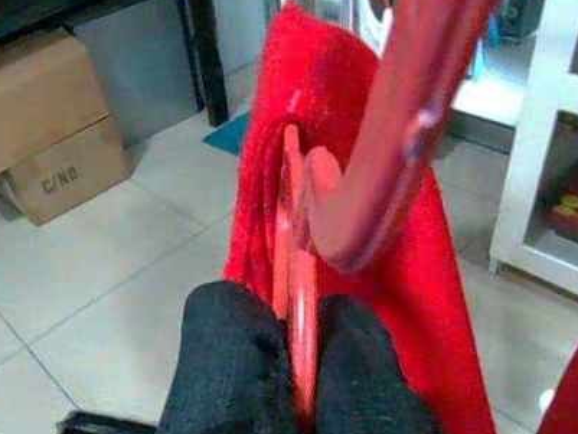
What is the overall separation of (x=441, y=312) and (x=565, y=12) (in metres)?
0.917

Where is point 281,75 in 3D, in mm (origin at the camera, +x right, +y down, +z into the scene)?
(-2, -30, 126)

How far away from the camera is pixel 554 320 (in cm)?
112.5

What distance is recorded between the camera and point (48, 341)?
3.809 feet

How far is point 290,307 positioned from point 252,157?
0.185 ft

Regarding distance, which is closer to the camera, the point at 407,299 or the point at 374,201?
the point at 374,201

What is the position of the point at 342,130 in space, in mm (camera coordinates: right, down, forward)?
(11, -18, 122)

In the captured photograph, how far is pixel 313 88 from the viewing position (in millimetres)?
121

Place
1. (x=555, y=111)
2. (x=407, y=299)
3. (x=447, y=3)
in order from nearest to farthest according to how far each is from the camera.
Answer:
(x=447, y=3)
(x=407, y=299)
(x=555, y=111)

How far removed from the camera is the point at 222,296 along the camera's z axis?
8.1 centimetres

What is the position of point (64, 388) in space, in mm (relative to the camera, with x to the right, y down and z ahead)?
(-433, 330, 1062)

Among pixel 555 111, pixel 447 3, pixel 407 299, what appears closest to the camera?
pixel 447 3

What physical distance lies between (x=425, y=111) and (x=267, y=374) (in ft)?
0.111

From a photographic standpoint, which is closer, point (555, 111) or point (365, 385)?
point (365, 385)

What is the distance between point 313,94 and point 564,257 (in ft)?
3.643

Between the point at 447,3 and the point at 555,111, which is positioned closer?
the point at 447,3

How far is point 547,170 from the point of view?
1.043 m

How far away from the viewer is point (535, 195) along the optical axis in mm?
1058

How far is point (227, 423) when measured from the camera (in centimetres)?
6.1

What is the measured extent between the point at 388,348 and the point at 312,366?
1.1 centimetres

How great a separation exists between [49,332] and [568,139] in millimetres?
1058

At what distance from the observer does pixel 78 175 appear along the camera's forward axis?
59.54 inches

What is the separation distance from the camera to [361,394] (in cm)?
6.7
